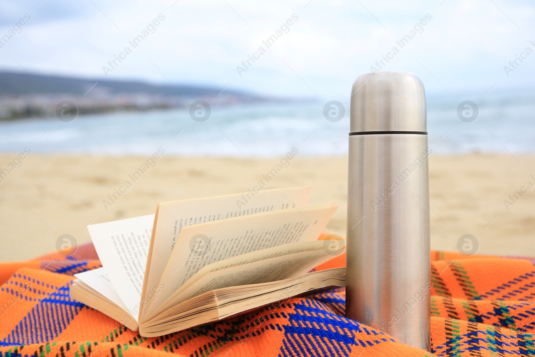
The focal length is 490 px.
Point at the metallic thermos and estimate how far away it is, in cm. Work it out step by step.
Pixel: (389, 208)
Opposite edges: (387, 72), (395, 337)
Size in pixels = sqrt((395 - 387)^2 + (337 - 72)^2) = 265 px
Actual size: about 23.4 cm
Distance from the camera = focal length * actual size / size in pixels = 490 * 23.4 / 265 = 43.3 cm
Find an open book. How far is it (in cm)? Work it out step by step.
Pixel: (209, 259)
Opposite edges: (72, 287), (344, 242)
Size in pixels = sqrt((344 - 72)^2 + (287 - 242)^2) = 276 px
Actual size: about 25.5 cm
Distance from the camera = focal length * actual size / size in pixels = 490 * 25.5 / 276 = 45.3 cm
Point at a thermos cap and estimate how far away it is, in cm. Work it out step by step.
Pixel: (388, 102)
Opposite edges: (351, 103), (425, 102)
Size in pixels = sqrt((425 - 351)^2 + (103 - 102)^2) = 74 px
Actual size: about 6.4 cm
Distance from the camera = focal length * actual size / size in pixels = 490 * 6.4 / 74 = 42.4 cm
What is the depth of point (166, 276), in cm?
42.2
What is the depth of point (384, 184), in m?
0.427
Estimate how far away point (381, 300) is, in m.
0.438
